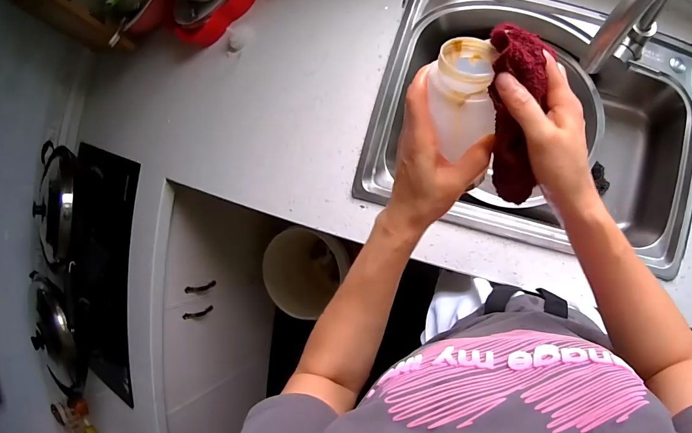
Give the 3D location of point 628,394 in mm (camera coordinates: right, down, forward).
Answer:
(170, 117, 175)

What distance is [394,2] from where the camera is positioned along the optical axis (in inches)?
25.44

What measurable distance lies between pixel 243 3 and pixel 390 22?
37.0cm

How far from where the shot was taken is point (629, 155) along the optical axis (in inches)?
24.24

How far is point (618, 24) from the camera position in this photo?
24.2cm

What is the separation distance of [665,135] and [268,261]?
1184mm

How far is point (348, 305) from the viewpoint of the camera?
369 millimetres

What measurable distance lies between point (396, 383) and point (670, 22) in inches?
29.03

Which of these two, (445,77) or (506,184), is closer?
(445,77)

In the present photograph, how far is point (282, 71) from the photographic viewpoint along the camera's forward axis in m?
0.726

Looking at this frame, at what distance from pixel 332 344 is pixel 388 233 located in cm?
12.8

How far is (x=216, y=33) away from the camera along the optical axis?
789 millimetres

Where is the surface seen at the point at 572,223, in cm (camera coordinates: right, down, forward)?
(17.5, 0.6, 26.3)

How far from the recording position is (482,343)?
263 millimetres

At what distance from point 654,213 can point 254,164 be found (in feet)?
2.652

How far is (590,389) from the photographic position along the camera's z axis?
7.52 inches

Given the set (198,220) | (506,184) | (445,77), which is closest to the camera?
(445,77)

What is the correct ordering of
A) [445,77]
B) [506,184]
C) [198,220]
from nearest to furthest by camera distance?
[445,77], [506,184], [198,220]

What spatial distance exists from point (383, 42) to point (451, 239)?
37.2 cm

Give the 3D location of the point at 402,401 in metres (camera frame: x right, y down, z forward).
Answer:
(0.030, 0.119, 0.225)

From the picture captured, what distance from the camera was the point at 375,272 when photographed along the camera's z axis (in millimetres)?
354

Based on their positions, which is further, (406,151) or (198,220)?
(198,220)
